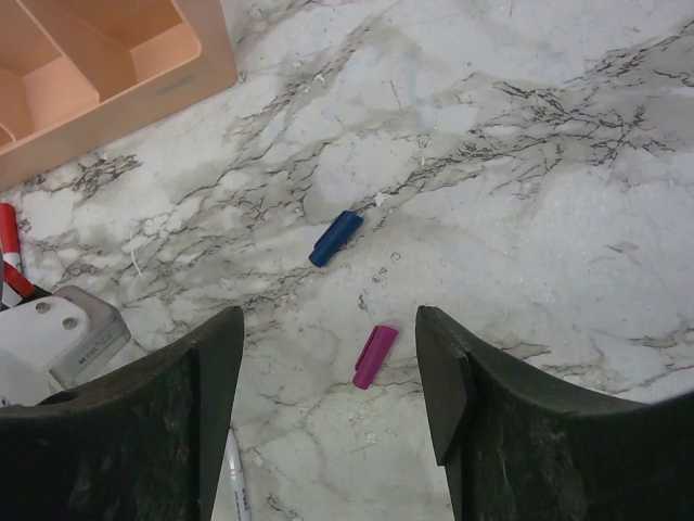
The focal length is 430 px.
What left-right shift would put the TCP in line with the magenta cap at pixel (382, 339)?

3 centimetres to the right, roughly.

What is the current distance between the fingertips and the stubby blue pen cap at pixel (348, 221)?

Approximately 12 centimetres.

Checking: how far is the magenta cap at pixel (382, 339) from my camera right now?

The depth is 25 centimetres.

